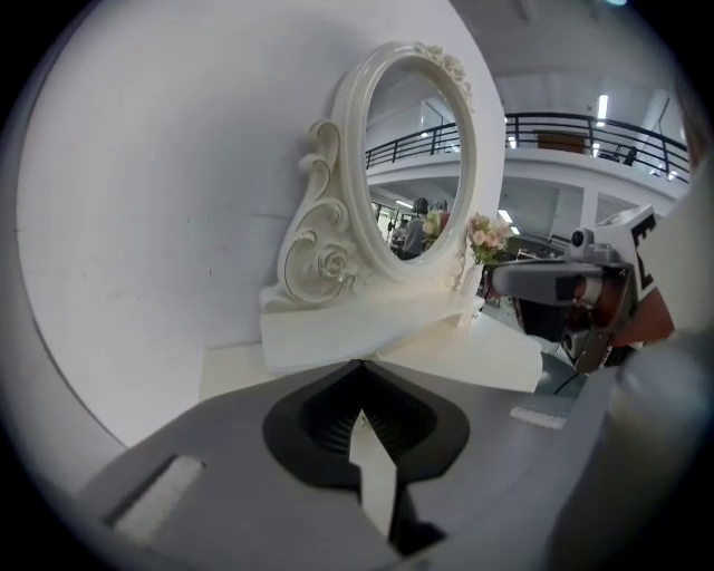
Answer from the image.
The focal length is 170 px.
- Give the depth of pixel x=205, y=298 relative to the camera. (Unit: centimeters)
= 22.8
- Tell me how far into the scene pixel x=473, y=297 sits, measured from the camera. (Unit: centimeters)
= 60.3
- which of pixel x=325, y=229 and pixel x=478, y=379 does the camera see from farther away
= pixel x=478, y=379
- I'm trying to figure out if pixel x=452, y=175 or pixel x=317, y=287 is closer to the camera. Which?
= pixel x=317, y=287
- From where this photo was taken, how far away is pixel x=322, y=222, in centimeters?
= 25.9
